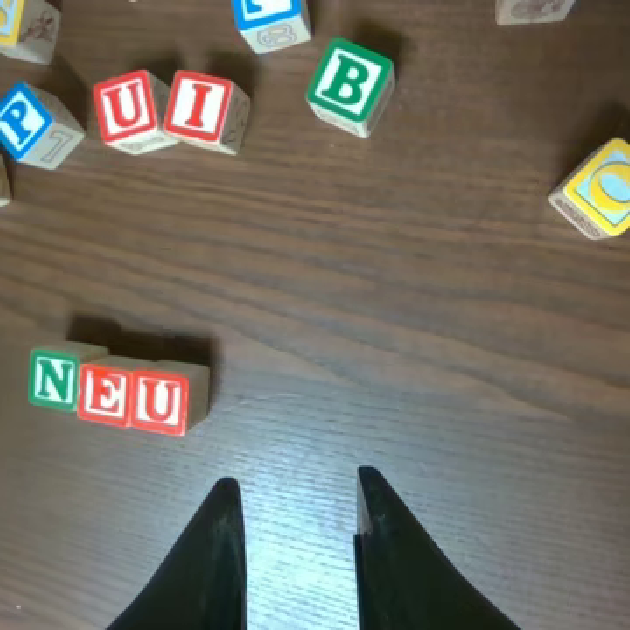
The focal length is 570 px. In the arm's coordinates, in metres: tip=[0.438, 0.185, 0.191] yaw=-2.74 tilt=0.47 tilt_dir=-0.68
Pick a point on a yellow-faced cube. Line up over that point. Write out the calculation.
Yellow-faced cube: pixel (615, 186)
Where the gripper would land: (374, 374)
Gap right in the image: about 0.099 m
Gap up in the image: about 0.083 m
Image right, in the arm's axes = (cos(yaw), sin(yaw)) = (cos(-2.74), sin(-2.74)) = (-0.920, -0.391)
Image up, in the arm's axes = (-sin(yaw), cos(yaw)) = (0.391, -0.920)
Move = gap right * image right + gap up * image up = 0.099 * (-0.920, -0.391) + 0.083 * (0.391, -0.920) = (-0.059, -0.115) m
Goal = tip + move = (0.438, 0.185) + (-0.059, -0.115) = (0.379, 0.070) m
Distance to move = sqrt((-0.059)^2 + (-0.115)^2) = 0.129 m
Lined up already (within 0.02 m)? 0.129 >= 0.02, so no
